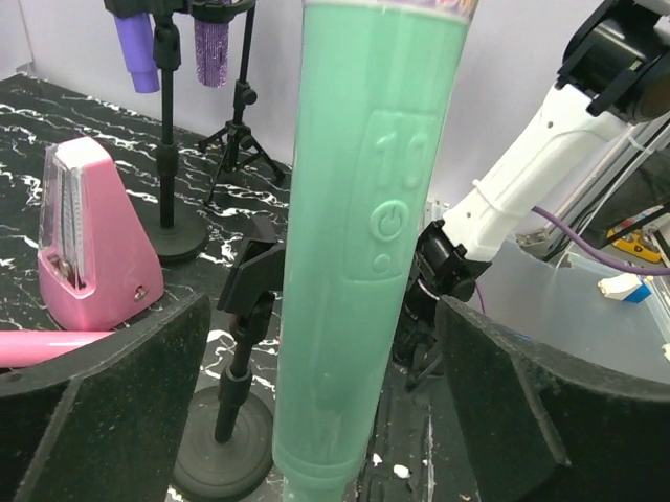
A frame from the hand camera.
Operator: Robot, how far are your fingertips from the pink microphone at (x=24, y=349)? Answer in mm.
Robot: 369
